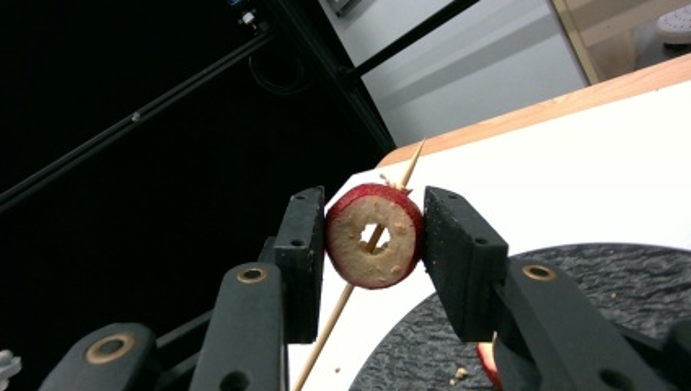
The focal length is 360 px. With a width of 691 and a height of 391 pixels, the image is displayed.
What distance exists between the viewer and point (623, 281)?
0.518 feet

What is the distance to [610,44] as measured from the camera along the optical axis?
120.3 cm

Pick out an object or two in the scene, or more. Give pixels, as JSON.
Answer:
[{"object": "skewer", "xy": [343, 303]}, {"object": "cored red fruit slice", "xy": [372, 237]}]

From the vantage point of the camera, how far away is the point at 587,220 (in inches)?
8.70

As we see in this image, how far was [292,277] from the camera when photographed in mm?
72

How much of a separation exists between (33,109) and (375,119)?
3.883 ft

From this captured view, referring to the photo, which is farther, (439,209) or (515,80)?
(515,80)

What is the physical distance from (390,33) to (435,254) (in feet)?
5.254

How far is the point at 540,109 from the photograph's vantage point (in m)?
0.423

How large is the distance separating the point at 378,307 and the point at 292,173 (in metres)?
1.238

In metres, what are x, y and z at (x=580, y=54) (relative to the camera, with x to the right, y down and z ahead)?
(0.827, -0.492, 1.229)

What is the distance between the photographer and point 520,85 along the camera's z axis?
54.17 inches

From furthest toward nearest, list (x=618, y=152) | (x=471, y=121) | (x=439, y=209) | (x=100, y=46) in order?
(x=471, y=121)
(x=100, y=46)
(x=618, y=152)
(x=439, y=209)

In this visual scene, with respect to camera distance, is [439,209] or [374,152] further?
[374,152]

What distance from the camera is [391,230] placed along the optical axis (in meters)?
0.088

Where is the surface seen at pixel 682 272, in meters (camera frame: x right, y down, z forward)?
(0.138, 0.032, 0.144)

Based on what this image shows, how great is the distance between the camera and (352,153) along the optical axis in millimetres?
1685

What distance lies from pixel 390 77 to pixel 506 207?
1.520 m
